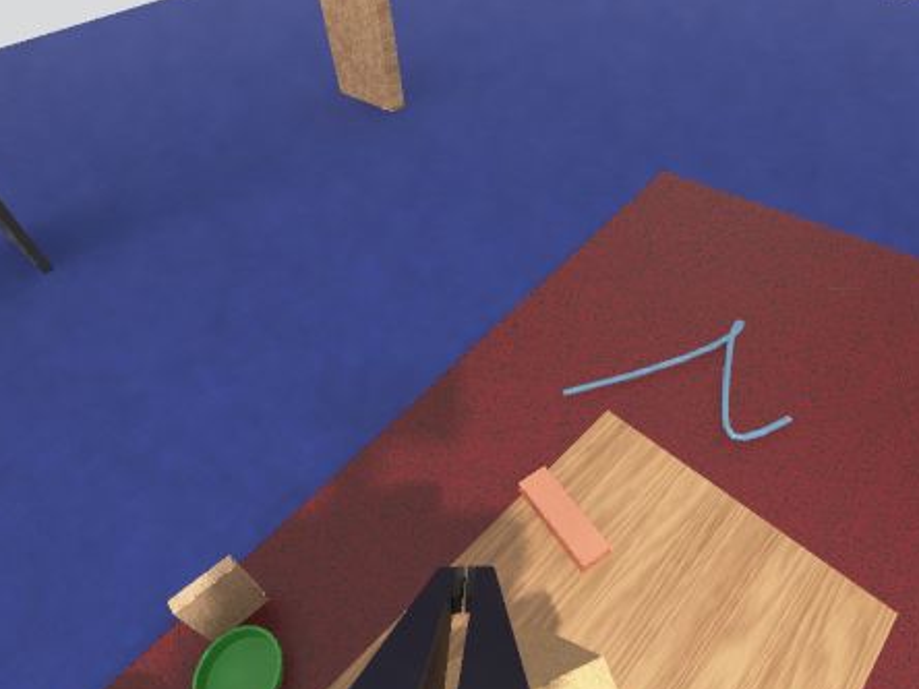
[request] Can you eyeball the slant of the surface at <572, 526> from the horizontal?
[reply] 1 degree
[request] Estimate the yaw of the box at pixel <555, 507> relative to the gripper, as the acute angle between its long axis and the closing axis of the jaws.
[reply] 57 degrees
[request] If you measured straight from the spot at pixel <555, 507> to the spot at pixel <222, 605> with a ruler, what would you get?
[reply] 234 millimetres
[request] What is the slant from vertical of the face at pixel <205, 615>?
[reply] 0 degrees
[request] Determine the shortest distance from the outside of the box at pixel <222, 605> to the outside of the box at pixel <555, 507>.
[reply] 196 millimetres
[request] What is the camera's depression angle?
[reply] 48 degrees
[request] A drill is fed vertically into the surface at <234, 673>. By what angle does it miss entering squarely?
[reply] 0 degrees
